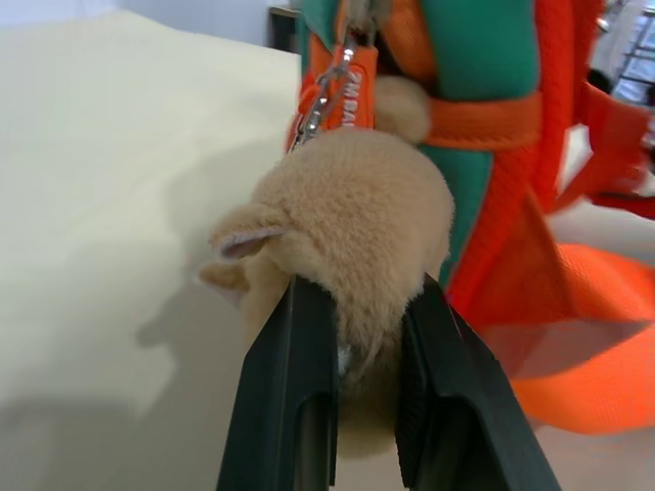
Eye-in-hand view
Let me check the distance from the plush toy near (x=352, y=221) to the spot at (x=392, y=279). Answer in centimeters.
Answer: 1.3 centimeters
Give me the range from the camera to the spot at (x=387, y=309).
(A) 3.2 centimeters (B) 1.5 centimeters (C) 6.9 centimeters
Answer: C
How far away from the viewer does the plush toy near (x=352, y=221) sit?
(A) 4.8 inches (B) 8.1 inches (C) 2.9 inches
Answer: C
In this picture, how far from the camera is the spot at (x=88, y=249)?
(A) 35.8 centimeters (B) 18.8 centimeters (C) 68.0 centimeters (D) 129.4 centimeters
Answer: B
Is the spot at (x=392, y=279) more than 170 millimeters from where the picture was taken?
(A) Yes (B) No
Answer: B
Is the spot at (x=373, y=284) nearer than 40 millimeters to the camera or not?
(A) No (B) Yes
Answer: A
